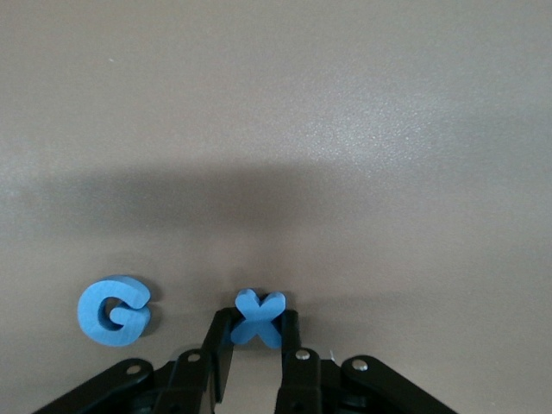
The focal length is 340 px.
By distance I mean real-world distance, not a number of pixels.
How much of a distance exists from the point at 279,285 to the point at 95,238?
88 mm

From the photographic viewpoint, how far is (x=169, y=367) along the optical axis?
4.74 inches

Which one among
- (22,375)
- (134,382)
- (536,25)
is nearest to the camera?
(134,382)

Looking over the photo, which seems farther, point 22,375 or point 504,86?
point 22,375

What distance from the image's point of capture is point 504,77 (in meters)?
0.140

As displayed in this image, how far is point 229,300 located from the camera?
15.5 centimetres

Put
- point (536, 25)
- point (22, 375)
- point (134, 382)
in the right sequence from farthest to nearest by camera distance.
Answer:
point (22, 375) → point (536, 25) → point (134, 382)

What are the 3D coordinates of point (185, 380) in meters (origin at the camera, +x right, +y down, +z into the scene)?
(-0.029, 0.053, 0.102)

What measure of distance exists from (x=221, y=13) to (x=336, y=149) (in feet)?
0.249

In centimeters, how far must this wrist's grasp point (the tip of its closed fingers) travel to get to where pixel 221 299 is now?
2.5

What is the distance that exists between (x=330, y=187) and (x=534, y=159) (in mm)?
89

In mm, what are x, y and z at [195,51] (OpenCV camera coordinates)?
(-35, -68, 143)

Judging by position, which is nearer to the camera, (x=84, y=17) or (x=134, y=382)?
(x=134, y=382)

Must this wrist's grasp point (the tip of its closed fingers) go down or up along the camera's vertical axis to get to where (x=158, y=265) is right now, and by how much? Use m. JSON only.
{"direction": "up", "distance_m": 0.033}

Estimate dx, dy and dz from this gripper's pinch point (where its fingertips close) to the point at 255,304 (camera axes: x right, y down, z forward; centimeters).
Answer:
(0.1, -1.7, -1.6)

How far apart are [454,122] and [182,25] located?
124mm

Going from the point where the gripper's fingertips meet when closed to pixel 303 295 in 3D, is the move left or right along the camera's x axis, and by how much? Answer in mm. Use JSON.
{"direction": "right", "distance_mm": 22}

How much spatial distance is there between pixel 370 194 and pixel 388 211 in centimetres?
1.1

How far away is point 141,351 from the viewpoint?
6.27 inches

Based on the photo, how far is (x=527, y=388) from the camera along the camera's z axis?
156mm

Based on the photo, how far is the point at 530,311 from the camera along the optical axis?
0.152 metres

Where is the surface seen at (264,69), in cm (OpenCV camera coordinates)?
(-0.6, -6.0, 14.3)

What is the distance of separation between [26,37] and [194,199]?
10.0cm

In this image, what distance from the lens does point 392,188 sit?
0.483 feet

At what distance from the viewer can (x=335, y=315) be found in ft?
0.507

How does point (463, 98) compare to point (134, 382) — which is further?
point (463, 98)

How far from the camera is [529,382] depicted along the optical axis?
0.511ft
